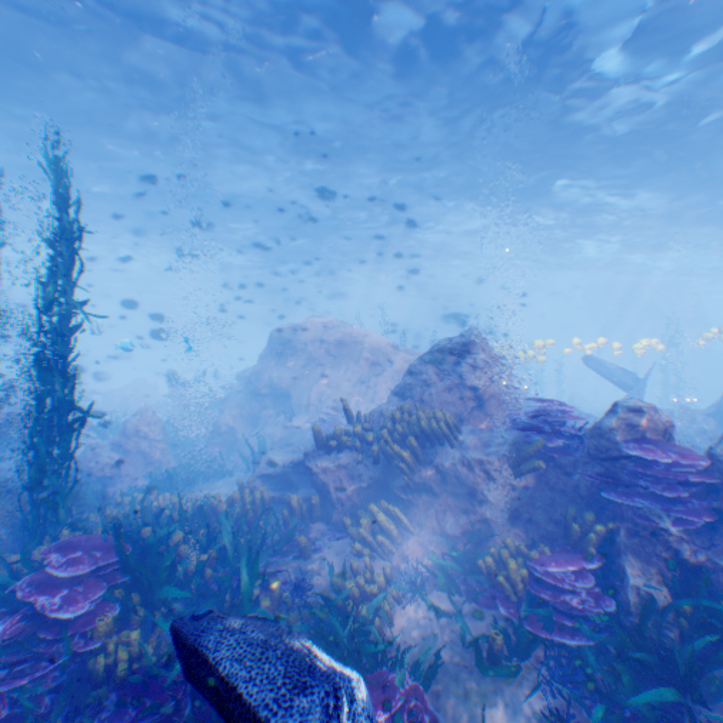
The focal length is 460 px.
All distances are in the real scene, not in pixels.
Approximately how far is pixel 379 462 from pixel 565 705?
4.70 m

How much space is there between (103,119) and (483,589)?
20.3 meters

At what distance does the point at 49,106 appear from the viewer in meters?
16.8

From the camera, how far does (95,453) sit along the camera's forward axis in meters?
14.2

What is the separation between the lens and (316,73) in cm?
1401

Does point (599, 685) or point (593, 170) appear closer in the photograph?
point (599, 685)

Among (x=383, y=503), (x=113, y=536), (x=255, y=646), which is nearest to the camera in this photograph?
(x=255, y=646)

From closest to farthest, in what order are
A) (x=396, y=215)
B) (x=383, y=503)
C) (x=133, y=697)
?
(x=133, y=697)
(x=383, y=503)
(x=396, y=215)

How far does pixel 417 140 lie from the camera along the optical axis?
1808cm

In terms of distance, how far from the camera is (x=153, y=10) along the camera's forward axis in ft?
38.4

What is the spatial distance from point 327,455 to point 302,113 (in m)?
13.1

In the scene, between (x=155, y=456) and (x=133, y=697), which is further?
(x=155, y=456)

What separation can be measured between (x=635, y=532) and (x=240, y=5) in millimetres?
14111

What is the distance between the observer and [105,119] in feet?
57.6

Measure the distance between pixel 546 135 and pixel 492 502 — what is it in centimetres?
1551

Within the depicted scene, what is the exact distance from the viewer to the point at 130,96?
15.8 metres

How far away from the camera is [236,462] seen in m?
17.9

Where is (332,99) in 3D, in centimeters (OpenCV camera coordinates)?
(-97, -891, 1540)

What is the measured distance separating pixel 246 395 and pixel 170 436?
12.4ft

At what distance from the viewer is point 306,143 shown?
18.8m

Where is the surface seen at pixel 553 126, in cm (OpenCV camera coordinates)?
(710, -867, 1647)

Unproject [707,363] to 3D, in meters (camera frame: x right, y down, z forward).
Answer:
(34.70, 0.20, 44.62)

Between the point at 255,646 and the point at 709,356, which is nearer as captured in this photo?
the point at 255,646
